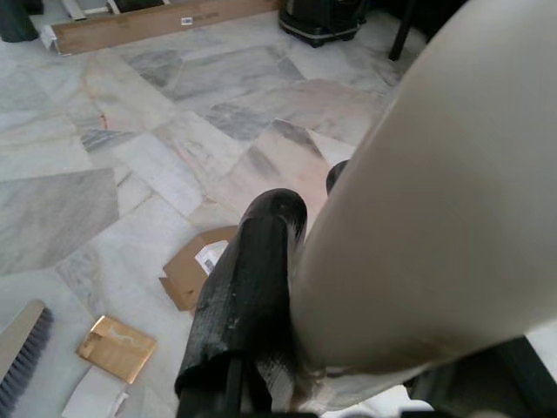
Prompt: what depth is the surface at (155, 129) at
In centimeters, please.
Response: 113.6

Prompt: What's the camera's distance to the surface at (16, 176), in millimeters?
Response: 982

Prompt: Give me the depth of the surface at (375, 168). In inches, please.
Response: 2.9

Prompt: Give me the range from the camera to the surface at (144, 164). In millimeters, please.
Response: 1040

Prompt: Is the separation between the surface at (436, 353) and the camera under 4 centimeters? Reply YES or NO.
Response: NO

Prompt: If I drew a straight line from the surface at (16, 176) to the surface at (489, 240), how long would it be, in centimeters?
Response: 119.9

